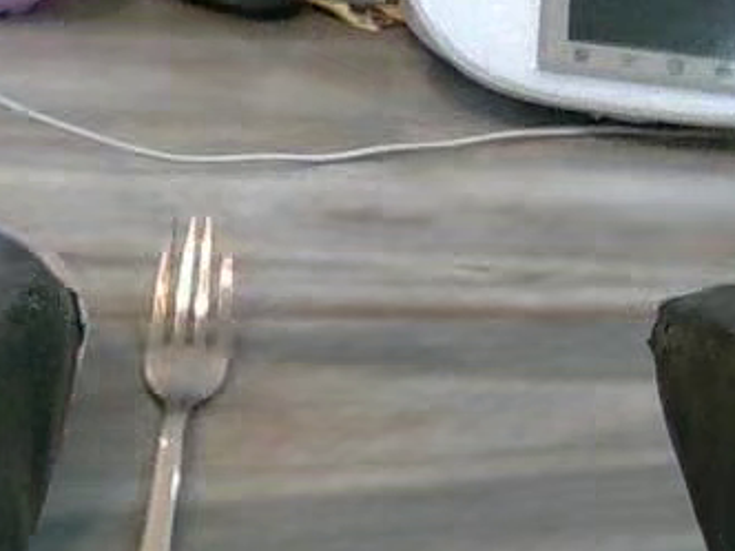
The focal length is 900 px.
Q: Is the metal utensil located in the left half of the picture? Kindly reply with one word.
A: Yes
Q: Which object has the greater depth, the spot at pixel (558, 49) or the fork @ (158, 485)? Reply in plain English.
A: The more distant is the spot at pixel (558, 49).
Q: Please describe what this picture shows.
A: A metal fork lies on a greyish wood-grain surface between two dark gripper fingers, with a thin pale cable and part of a white device with a dark screen beyond it.
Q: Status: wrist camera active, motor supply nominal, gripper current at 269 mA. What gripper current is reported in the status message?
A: 269 mA
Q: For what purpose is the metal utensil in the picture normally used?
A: It is normally used for picking up and eating food.
